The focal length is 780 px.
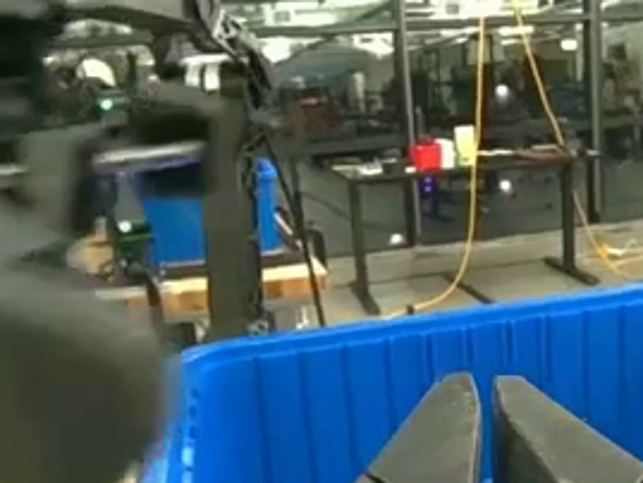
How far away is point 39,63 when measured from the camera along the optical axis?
1.173 feet

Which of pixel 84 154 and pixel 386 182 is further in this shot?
pixel 386 182

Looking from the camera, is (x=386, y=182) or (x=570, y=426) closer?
(x=570, y=426)

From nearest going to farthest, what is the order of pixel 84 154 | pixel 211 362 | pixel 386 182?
1. pixel 84 154
2. pixel 211 362
3. pixel 386 182

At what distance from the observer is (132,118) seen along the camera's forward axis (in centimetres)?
37.6

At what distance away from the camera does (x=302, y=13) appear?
17.680 ft

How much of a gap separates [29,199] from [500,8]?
5.435 metres

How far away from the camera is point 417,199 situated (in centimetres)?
546.5

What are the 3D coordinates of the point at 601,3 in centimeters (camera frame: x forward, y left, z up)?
(537.3, -198.6, 169.0)

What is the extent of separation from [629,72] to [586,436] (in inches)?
231.78

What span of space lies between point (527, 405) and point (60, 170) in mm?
277

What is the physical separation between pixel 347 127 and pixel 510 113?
1149 millimetres

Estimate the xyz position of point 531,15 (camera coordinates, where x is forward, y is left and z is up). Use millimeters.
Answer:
(5359, -1476, 1579)

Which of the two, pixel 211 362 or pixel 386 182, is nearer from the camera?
pixel 211 362

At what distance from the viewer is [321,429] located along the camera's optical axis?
22.93 inches

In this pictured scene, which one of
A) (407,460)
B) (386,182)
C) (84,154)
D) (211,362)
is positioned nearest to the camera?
(407,460)

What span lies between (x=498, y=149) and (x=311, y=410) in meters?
4.985

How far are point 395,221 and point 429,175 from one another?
92.8cm

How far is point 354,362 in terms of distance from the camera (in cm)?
58.1

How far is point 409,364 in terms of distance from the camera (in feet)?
1.930

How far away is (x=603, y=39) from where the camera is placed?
5.385 meters

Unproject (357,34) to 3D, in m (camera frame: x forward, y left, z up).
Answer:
(5.391, -0.263, 1.407)

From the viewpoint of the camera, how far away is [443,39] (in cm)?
537.2
